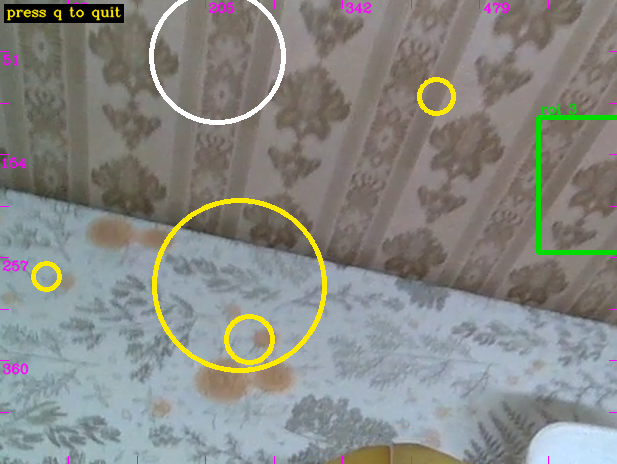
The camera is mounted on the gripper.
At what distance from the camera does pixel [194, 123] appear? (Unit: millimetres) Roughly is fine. 535
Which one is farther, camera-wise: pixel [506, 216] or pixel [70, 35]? pixel [506, 216]
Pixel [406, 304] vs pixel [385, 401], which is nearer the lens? pixel [385, 401]
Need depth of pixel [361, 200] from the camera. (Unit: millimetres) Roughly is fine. 574
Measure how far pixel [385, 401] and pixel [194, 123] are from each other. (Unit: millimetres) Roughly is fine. 288
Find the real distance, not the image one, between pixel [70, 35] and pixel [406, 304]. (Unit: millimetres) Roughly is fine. 370
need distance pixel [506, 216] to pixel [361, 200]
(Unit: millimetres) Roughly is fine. 141
